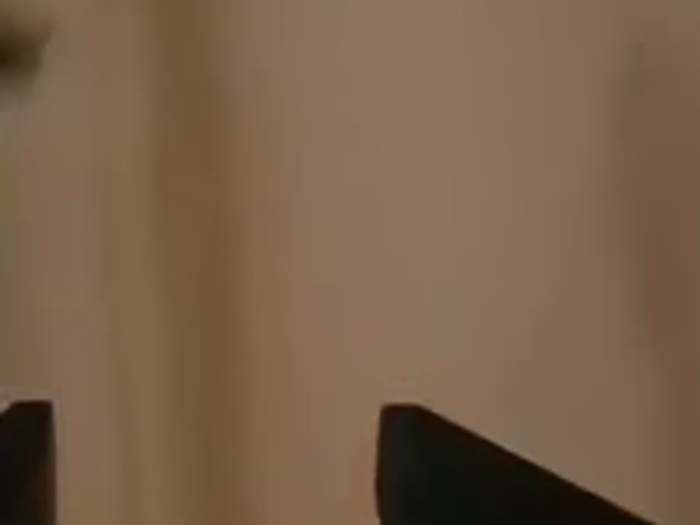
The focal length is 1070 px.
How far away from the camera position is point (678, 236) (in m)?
0.257

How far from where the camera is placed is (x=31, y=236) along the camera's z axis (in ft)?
1.169

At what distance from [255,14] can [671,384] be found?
5.88 inches

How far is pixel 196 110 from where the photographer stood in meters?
0.322

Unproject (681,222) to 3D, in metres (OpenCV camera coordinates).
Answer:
(0.071, -0.009, 0.257)

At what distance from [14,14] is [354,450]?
19.3cm

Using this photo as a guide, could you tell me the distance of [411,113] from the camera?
0.288 metres

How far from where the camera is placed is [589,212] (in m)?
0.267

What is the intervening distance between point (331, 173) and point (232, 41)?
53mm

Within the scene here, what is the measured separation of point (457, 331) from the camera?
0.282 metres

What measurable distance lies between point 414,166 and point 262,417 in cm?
8.4

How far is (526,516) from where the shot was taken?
0.271 feet

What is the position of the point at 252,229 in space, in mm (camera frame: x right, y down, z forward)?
(-29, -10, 312)

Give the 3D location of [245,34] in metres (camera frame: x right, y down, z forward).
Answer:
(-0.031, -0.066, 0.313)

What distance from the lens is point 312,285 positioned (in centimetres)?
30.2

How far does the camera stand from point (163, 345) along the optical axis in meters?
0.328

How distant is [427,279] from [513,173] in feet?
0.112

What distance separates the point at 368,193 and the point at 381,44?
3.9 centimetres
